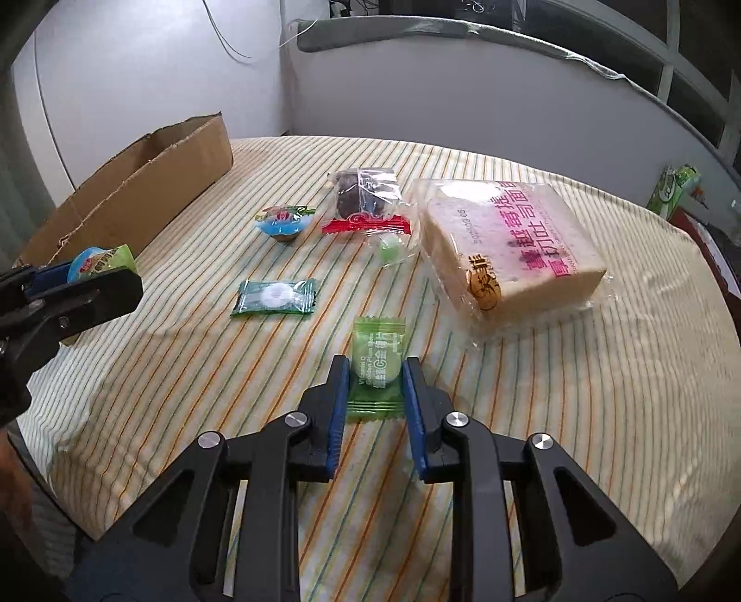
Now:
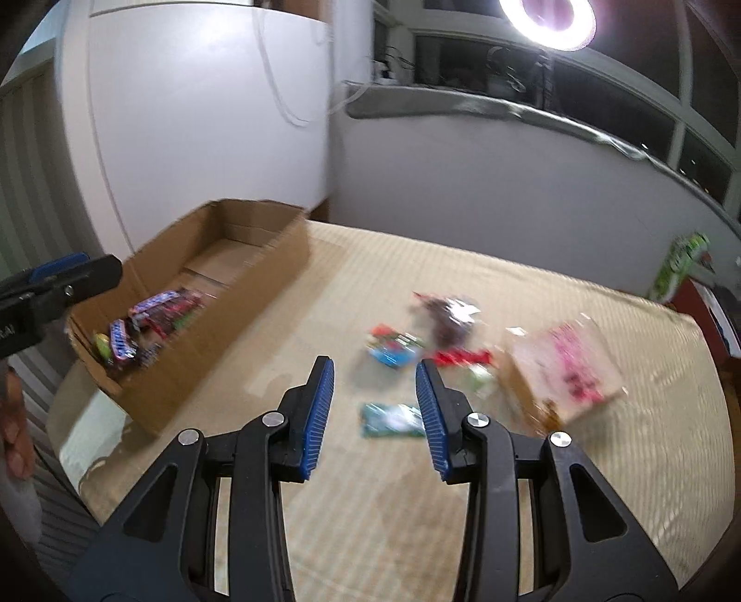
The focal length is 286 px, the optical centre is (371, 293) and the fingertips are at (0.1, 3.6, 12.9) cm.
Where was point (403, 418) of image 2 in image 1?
[281, 294]
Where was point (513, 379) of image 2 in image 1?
[429, 240]
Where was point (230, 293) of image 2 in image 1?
[127, 189]
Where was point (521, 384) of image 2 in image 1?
[439, 243]
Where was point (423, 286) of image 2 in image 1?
[342, 171]
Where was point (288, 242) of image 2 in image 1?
[199, 144]
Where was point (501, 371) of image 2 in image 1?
[418, 237]
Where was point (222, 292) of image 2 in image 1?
[120, 189]
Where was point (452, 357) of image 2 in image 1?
[352, 222]
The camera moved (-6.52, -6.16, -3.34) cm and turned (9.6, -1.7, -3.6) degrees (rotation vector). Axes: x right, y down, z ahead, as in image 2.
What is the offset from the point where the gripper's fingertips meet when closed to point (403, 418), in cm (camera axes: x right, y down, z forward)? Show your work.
Same point in image 1: (281, 294)
Lens distortion: small
With the camera's turn undone = (281, 294) rotated by (-9.6, 1.7, 3.6) degrees = (288, 337)
Parallax in x = 288 - 403 = -115 px
Pixels from centre = 288 - 371 = -83 px
Depth = (focal length * move right - pixels from centre * move ahead) / parallax = (286 * (-6.52) - (-83) * (-3.34)) / (-115) = (-1864.72 - 277.22) / (-115) = -2141.94 / (-115) = 18.6 cm
Right of the camera: about 2.2 cm
Down from the camera: about 8.8 cm
From the fingertips = (right, down, depth) - fingertips = (2.2, 8.8, 18.6) - (0.1, 3.6, 12.9) = (2.1, 5.2, 5.7) cm
Between the fingers? no
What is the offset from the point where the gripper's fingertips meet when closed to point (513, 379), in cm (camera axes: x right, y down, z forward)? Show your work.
Same point in image 1: (429, 240)
Lens distortion: too large to triangulate
Estimated depth: about 17.9 cm
Right of the camera: about 10.1 cm
Down from the camera: about 6.1 cm
From the fingertips = (right, down, depth) - fingertips = (10.1, 6.1, 17.9) - (0.1, 3.6, 12.9) = (10.0, 2.5, 5.0) cm
Between the fingers? no
